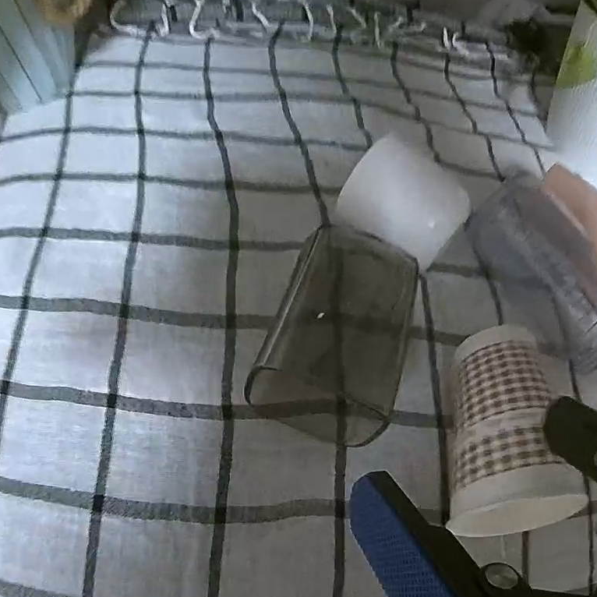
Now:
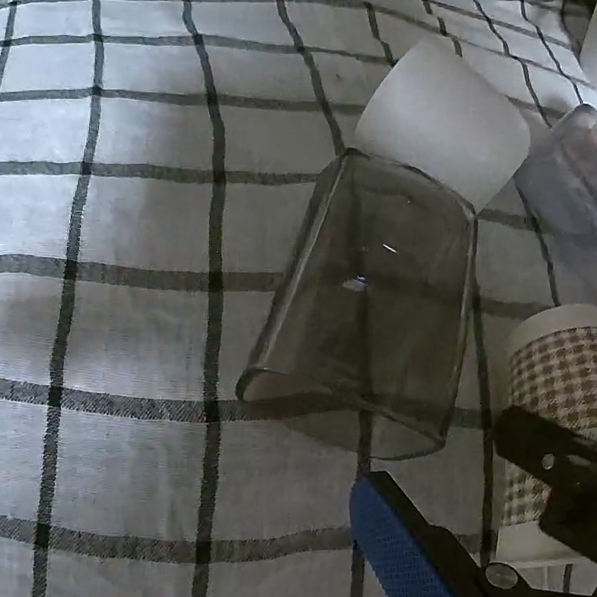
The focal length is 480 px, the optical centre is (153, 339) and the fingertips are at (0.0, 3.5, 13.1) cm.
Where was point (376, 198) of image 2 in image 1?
[351, 258]
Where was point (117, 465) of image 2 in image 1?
[156, 450]
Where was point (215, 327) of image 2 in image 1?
[230, 353]
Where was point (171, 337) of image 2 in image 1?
[198, 360]
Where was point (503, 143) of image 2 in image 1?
[445, 213]
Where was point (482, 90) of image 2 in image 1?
[430, 171]
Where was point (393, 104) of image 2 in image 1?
[360, 186]
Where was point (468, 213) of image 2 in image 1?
[414, 267]
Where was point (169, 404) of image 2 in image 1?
[196, 407]
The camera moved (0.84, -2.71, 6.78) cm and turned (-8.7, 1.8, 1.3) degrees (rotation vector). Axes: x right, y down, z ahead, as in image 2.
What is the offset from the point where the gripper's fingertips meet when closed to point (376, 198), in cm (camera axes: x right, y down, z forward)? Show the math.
Same point in image 1: (351, 258)
Lens distortion: too large to triangulate
Depth by eye ≈ 14.1 cm
Right of the camera ≈ 7.3 cm
Down from the camera ≈ -4.7 cm
Offset = (right, down, depth) - fingertips = (7.3, -4.7, 14.1) - (0.0, 3.5, 13.1) = (7.3, -8.2, 1.0) cm
If I closed now, would that point be between the fingertips? no
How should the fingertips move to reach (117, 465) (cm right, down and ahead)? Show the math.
Same point in image 1: (156, 450)
Lens distortion: small
Without the rotation = (156, 450) rotated by (8.7, -1.8, -1.3) degrees = (143, 375)
Shift in y = 375 - 465 = -90 px
Pixels from centre = 375 - 339 = 36 px
Depth = (focal length · move down - pixels from centre · move ahead) / shift = (480 · (-2.71) - 36 · 6.78) / (-90) = (-1300.8 - 244.08) / (-90) = -1544.88 / (-90) = 17.2 cm
Right of the camera = (x - centre x) · depth / focal length = (117 - 153) · 17.2 / 480 = -1.3 cm
Down from the camera = (y - centre y) · depth / focal length = (465 - 339) · 17.2 / 480 = 4.5 cm
Offset = (right, down, depth) - fingertips = (-1.3, 4.5, 17.2) - (0.0, 3.5, 13.1) = (-1.3, 1.0, 4.1) cm
If I closed now, would that point be between the fingertips? no
